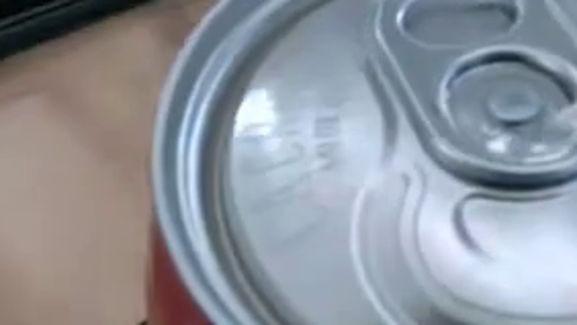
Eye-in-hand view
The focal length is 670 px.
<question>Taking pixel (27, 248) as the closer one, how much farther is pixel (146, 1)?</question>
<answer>approximately 21.8 centimeters</answer>
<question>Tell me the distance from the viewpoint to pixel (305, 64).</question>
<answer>approximately 7.5 centimeters</answer>
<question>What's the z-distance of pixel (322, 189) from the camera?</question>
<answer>approximately 6.6 centimeters</answer>
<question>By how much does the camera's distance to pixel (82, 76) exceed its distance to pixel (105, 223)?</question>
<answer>approximately 12.2 centimeters</answer>
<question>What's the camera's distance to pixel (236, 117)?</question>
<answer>approximately 7.2 centimeters</answer>
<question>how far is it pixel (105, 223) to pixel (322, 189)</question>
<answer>approximately 43.6 centimeters</answer>
